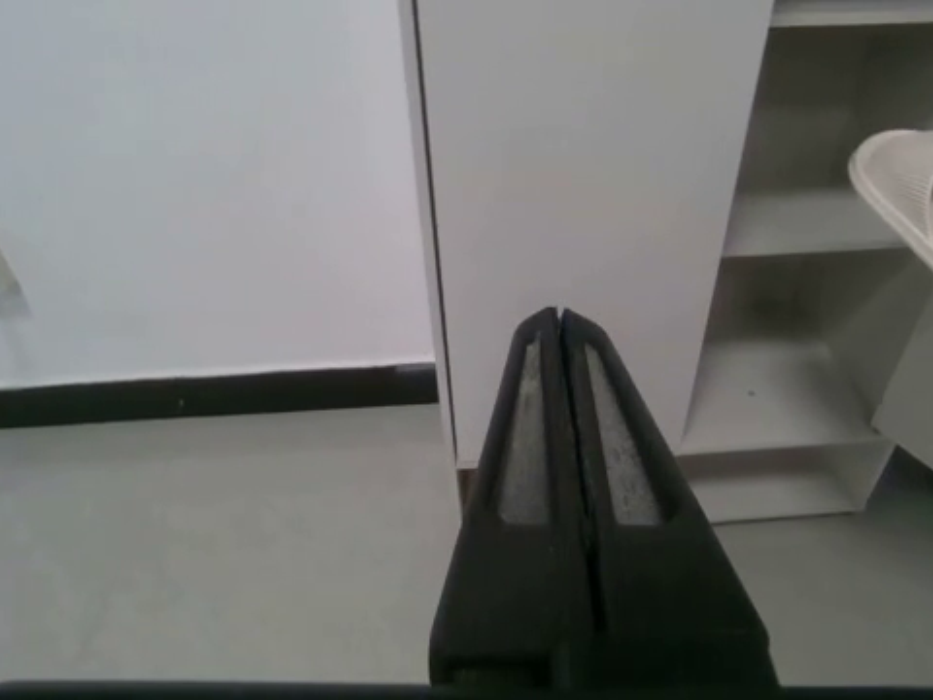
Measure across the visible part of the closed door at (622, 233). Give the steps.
Real span ≈ 20.4 cm
Opposite edges: (436, 233), (724, 233)
Span in the image = 724 − 436 = 288 px
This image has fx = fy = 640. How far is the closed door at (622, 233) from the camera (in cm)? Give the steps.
Depth = focal length × real span ÷ span in the image = 640 × 20.4 ÷ 288 = 45.3 cm
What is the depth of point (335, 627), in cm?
59.5
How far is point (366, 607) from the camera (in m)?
0.610
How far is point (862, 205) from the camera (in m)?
0.582
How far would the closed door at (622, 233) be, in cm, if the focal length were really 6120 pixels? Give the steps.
Depth = focal length × real span ÷ span in the image = 6120 × 20.4 ÷ 288 = 433.5 cm
